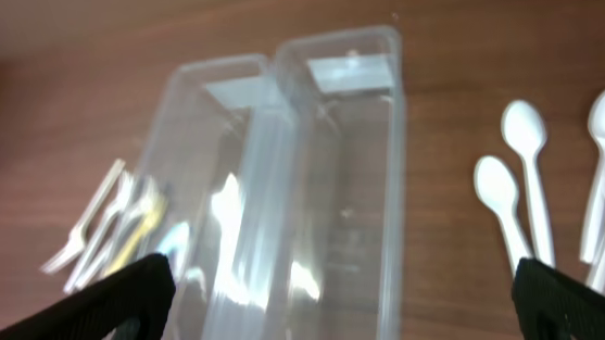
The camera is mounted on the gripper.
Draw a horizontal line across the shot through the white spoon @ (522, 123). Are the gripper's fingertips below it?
Yes.
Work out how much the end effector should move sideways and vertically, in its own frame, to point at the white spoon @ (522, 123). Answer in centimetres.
18.0 cm right, 5.8 cm down.
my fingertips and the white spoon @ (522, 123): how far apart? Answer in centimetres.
About 32.2 cm.
